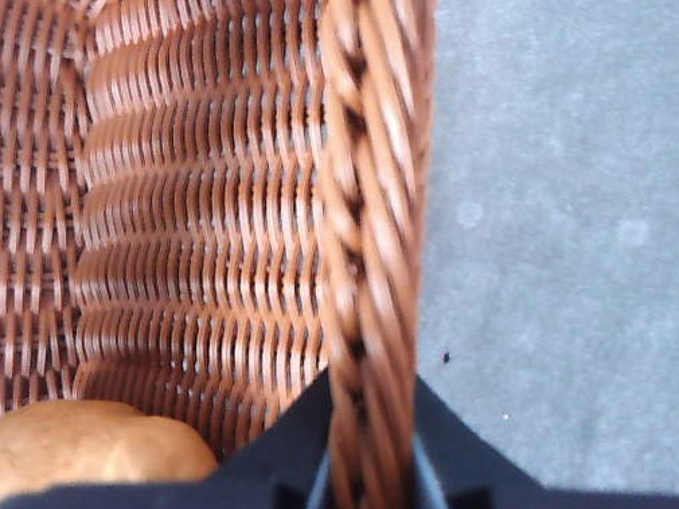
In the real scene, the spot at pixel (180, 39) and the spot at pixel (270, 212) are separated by 7.7 centimeters, point to point.
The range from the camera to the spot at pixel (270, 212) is 18.7 centimeters.
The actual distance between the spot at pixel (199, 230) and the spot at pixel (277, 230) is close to 3.4 centimeters.
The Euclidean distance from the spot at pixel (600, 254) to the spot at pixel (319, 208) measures 10.9 centimeters.
